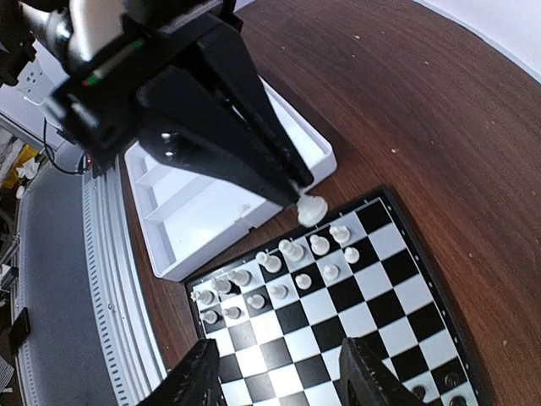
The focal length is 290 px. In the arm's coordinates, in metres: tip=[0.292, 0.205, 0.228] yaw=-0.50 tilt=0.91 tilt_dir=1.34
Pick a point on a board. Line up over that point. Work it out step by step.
Board: pixel (387, 299)
Spot straight below the gripper: (346, 335)
Error right in the picture ≈ 0.047 m
Error up in the picture ≈ 0.033 m
Picture right, in the arm's axes = (cos(yaw), sin(yaw)) = (cos(-0.50), sin(-0.50)) = (0.878, -0.479)
Picture up, in the arm's axes = (-sin(yaw), cos(yaw)) = (0.479, 0.878)
Move = error right · picture right + error up · picture up = 0.047 · (0.878, -0.479) + 0.033 · (0.479, 0.878) = (0.057, 0.006) m
Goal = tip + move = (0.292, 0.205) + (0.057, 0.006) = (0.349, 0.211) m
Distance to move = √(0.057² + 0.006²) = 0.057 m
Lined up to begin with (within 0.02 m)? 0.057 ≥ 0.02, so no
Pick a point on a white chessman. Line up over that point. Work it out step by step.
White chessman: pixel (292, 249)
Spot straight below the gripper: (346, 335)
Error right in the picture ≈ -0.044 m
Error up in the picture ≈ 0.090 m
Picture right, in the arm's axes = (cos(yaw), sin(yaw)) = (cos(-0.50), sin(-0.50)) = (0.878, -0.479)
Picture up, in the arm's axes = (-sin(yaw), cos(yaw)) = (0.479, 0.878)
Move = error right · picture right + error up · picture up = -0.044 · (0.878, -0.479) + 0.090 · (0.479, 0.878) = (0.004, 0.100) m
Goal = tip + move = (0.292, 0.205) + (0.004, 0.100) = (0.296, 0.305) m
Distance to move = √(0.004² + 0.100²) = 0.100 m
Lined up to begin with (within 0.02 m)? 0.100 ≥ 0.02, so no
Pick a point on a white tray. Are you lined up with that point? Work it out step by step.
White tray: pixel (194, 215)
Spot straight below the gripper: (346, 335)
Error right in the picture ≈ -0.200 m
Error up in the picture ≈ 0.169 m
Picture right, in the arm's axes = (cos(yaw), sin(yaw)) = (cos(-0.50), sin(-0.50)) = (0.878, -0.479)
Picture up, in the arm's axes = (-sin(yaw), cos(yaw)) = (0.479, 0.878)
Move = error right · picture right + error up · picture up = -0.200 · (0.878, -0.479) + 0.169 · (0.479, 0.878) = (-0.095, 0.244) m
Goal = tip + move = (0.292, 0.205) + (-0.095, 0.244) = (0.197, 0.449) m
Distance to move = √((-0.095)² + 0.244²) = 0.262 m
Lined up (within 0.02 m)? 0.262 ≥ 0.02, so no
